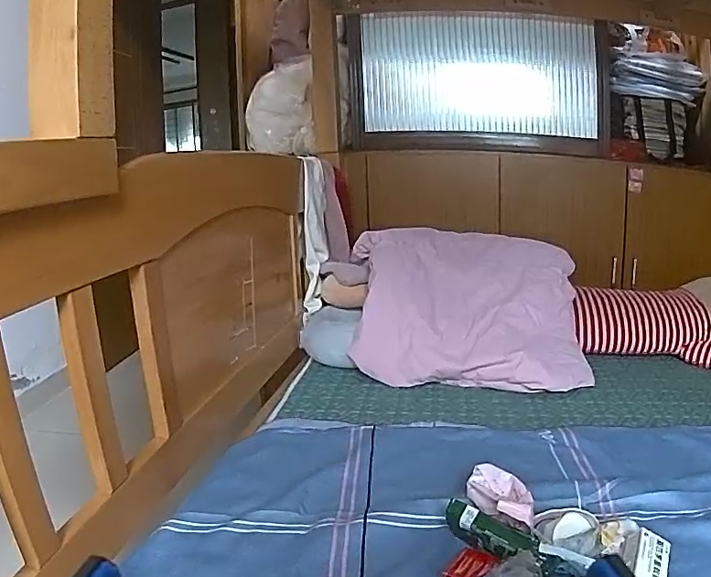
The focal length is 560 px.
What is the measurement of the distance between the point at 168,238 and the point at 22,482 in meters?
0.371

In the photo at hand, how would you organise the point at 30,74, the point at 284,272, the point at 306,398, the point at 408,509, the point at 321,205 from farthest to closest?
the point at 321,205 > the point at 284,272 > the point at 306,398 > the point at 408,509 > the point at 30,74

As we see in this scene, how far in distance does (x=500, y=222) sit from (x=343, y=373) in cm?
71.6

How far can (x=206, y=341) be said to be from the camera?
2.688ft

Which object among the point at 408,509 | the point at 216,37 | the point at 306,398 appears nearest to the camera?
the point at 408,509

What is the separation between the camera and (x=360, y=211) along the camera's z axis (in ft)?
5.459

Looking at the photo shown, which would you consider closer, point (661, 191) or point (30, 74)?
point (30, 74)

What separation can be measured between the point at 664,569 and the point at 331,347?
33.11 inches

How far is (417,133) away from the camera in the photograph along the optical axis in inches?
65.15

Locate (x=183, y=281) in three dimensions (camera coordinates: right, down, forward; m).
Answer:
(-0.234, -0.015, 0.748)

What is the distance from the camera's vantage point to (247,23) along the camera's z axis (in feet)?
5.397

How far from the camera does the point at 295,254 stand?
1.258 meters

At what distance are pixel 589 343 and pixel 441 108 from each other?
82.7 cm

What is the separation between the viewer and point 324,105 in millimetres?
1557

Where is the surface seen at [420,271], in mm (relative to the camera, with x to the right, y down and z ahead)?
(140, -39, 1220)

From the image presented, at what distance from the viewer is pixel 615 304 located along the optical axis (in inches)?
49.65

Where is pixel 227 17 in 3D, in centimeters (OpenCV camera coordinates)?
(-91.4, -204.3, 375.6)

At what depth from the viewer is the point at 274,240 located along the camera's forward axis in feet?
3.711

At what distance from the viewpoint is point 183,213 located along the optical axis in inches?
28.88

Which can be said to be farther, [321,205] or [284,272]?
[321,205]

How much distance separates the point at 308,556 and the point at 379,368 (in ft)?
1.786

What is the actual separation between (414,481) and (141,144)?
257.1 cm

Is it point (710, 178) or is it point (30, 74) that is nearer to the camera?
point (30, 74)
